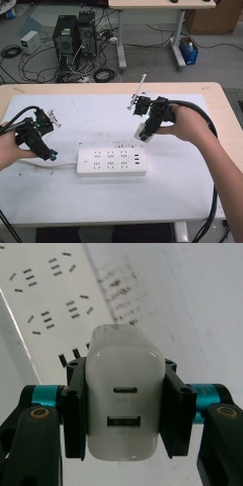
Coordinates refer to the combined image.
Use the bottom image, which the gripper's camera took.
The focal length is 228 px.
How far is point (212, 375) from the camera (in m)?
0.247
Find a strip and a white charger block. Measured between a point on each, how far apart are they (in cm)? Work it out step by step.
Strip: at (43, 301), depth ≈ 20.9 cm
White charger block: at (125, 400), depth ≈ 8.8 cm
Offset across the image ≈ 9.3 cm
Depth offset = 20.9 - 8.8 = 12.1 cm
Distance = √(offset across the image² + depth offset²) = √(9.3² + 12.1²) = 15.3 cm
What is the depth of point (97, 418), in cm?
9.1
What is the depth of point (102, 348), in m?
0.084
